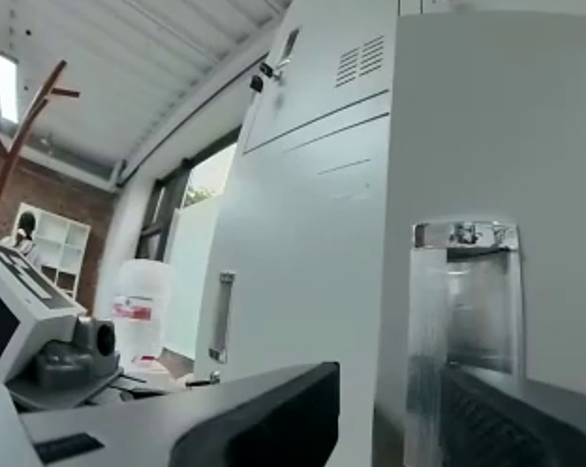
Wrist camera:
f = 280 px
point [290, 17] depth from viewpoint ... 531 mm.
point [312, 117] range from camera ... 334 mm.
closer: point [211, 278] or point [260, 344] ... Point [260, 344].
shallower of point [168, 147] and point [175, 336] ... Point [175, 336].
